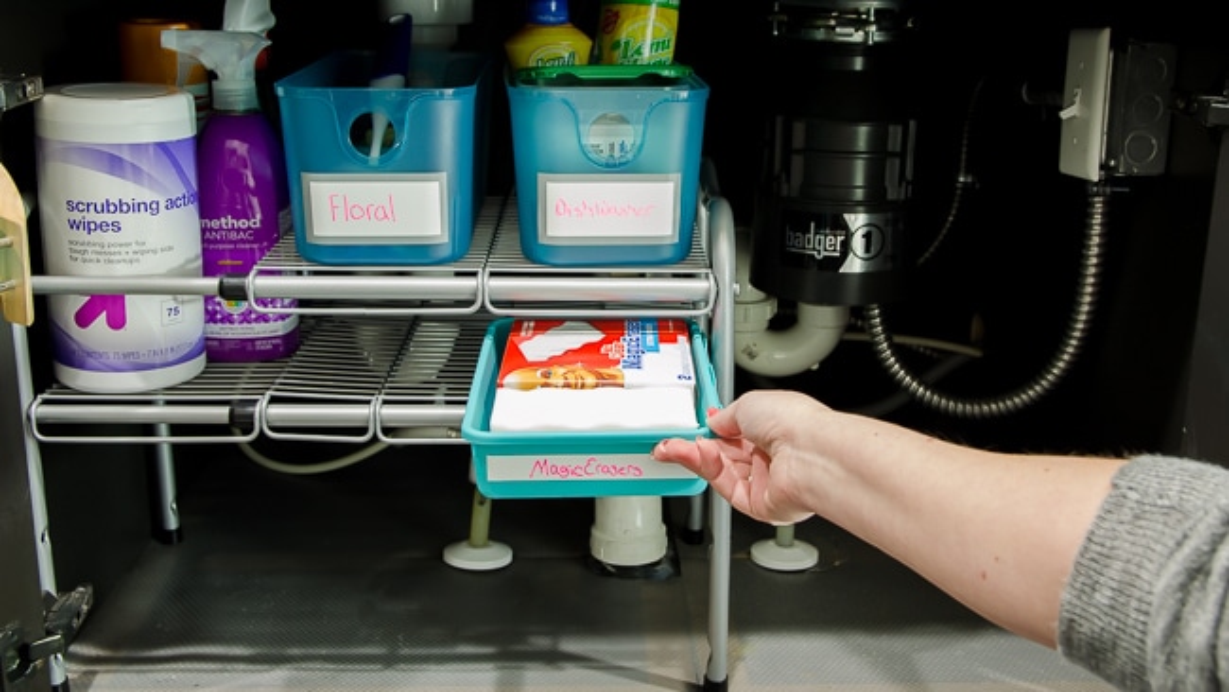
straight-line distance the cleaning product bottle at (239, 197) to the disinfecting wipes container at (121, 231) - 0.12 meters.
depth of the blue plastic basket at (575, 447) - 1.34 meters.
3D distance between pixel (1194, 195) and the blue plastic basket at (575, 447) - 0.48 meters.
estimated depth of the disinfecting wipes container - 1.43 meters.
